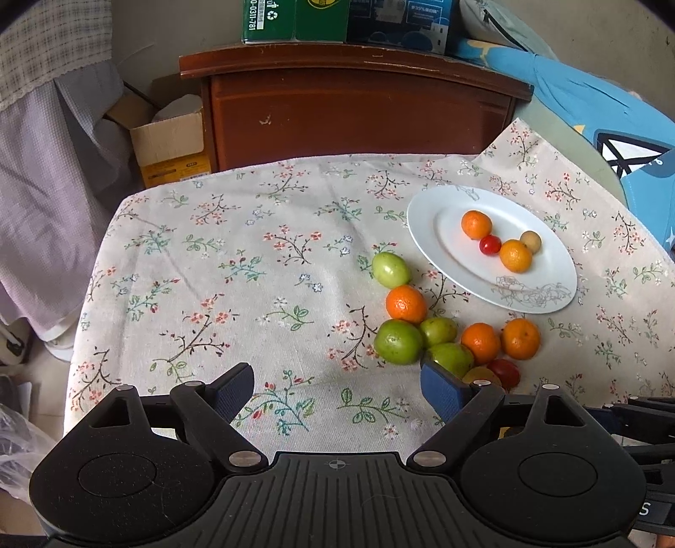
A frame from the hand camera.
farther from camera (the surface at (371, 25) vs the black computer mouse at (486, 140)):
Not found.
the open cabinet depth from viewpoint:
Open cabinet not found.
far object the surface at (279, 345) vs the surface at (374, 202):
The surface at (374, 202).
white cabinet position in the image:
Can't see any white cabinet.
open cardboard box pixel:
(169, 143)
